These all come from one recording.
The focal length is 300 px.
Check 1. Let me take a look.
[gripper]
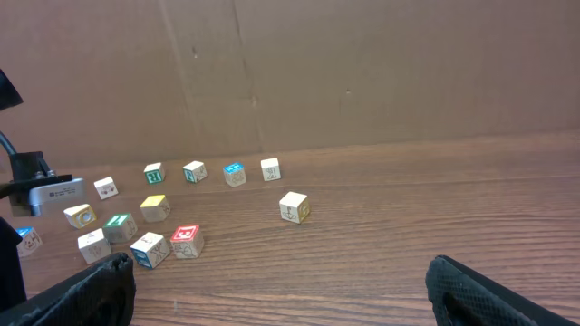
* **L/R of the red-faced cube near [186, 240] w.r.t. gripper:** left
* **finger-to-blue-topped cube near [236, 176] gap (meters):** 0.441
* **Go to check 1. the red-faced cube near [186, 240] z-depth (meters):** 0.364
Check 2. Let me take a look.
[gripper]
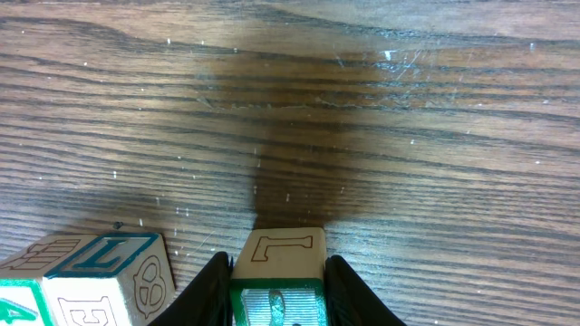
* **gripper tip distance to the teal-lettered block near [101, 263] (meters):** 0.069
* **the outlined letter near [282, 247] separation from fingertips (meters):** 0.008
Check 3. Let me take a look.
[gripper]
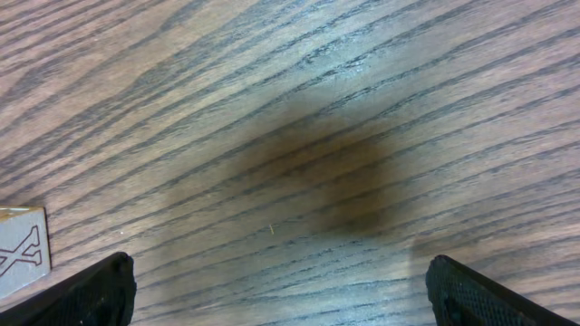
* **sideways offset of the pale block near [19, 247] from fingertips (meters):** 0.109 left
